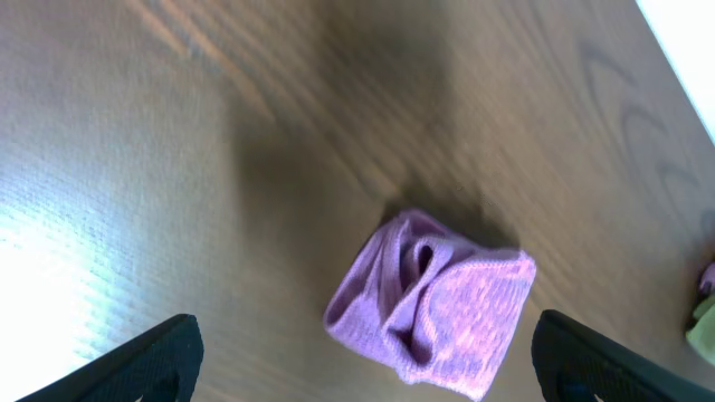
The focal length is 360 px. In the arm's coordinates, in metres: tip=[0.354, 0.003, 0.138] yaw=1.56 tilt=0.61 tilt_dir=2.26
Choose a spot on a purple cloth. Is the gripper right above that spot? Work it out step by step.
Purple cloth: at (426, 306)
Going straight down, the gripper lands at: (246, 237)
Offset right in the picture ≈ 0.091 m
Offset up in the picture ≈ -0.038 m
Picture right, in the arm's axes = (cos(yaw), sin(yaw)) = (cos(1.56), sin(1.56)) = (0.011, 1.000)
Picture up, in the arm's axes = (-sin(yaw), cos(yaw)) = (-1.000, 0.011)
Move = offset right * picture right + offset up * picture up = 0.091 * (0.011, 1.000) + (-0.038) * (-1.000, 0.011) = (0.039, 0.091) m
Goal = tip + move = (0.354, 0.003) + (0.039, 0.091) = (0.393, 0.094) m
Distance to move = sqrt(0.039^2 + 0.091^2) = 0.099 m
Lined up (within 0.02 m)? 0.099 >= 0.02, so no
